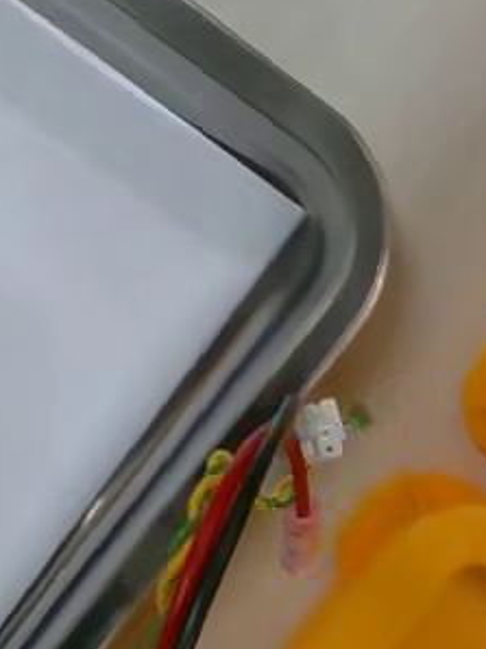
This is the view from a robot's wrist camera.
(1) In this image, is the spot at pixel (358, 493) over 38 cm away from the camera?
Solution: no
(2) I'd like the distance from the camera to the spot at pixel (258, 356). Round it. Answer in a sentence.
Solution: Looking through the camera, the spot at pixel (258, 356) is about 25 cm away.
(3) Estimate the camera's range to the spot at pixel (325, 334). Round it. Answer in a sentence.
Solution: Looking through the camera, the spot at pixel (325, 334) is about 23 cm away.
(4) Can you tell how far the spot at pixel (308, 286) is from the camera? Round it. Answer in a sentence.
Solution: The image puts the spot at pixel (308, 286) at a depth of 25 cm.
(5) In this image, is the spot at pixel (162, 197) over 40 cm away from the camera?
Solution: no
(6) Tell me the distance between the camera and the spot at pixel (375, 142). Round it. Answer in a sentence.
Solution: The camera sees the spot at pixel (375, 142) at a depth of 26 cm.
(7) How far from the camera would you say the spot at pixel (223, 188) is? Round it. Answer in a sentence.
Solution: The range from the camera to the spot at pixel (223, 188) is 26 cm.
